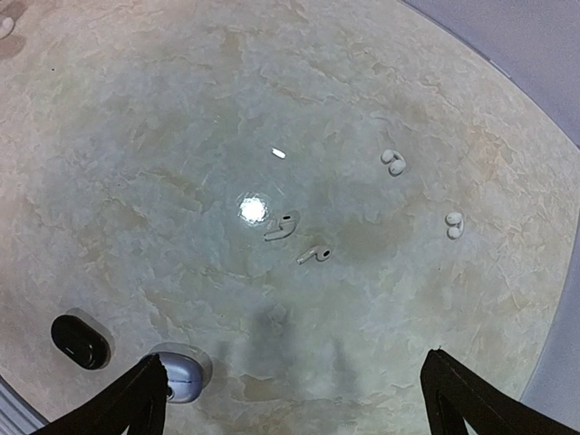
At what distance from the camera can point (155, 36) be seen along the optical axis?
30.5cm

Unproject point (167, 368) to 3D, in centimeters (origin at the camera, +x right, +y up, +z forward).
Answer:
(-10.9, -13.3, 23.3)

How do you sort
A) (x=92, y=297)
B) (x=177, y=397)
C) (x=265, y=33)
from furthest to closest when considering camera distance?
(x=265, y=33) > (x=92, y=297) > (x=177, y=397)

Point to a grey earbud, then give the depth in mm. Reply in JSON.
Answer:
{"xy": [282, 227], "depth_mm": 285}

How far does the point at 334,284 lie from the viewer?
284 mm

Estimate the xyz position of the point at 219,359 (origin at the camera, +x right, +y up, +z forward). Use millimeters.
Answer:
(-67, -133, 262)

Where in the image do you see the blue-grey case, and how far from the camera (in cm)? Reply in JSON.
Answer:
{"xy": [186, 373], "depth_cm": 23.4}

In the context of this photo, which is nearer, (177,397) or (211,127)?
(177,397)

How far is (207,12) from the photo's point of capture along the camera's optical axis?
31.7 centimetres

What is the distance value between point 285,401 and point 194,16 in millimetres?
443

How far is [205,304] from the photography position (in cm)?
26.9

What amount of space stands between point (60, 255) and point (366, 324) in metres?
0.321

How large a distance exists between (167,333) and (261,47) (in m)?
0.317

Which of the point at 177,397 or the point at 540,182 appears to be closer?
the point at 177,397

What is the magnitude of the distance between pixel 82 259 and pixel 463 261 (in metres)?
0.402

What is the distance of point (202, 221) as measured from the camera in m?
0.280

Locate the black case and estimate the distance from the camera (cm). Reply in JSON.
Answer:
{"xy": [80, 341], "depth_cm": 22.8}

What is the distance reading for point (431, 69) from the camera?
0.336m

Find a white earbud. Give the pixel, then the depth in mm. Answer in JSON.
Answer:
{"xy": [391, 162], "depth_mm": 308}

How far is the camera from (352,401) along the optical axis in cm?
26.8

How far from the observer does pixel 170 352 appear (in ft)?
0.839
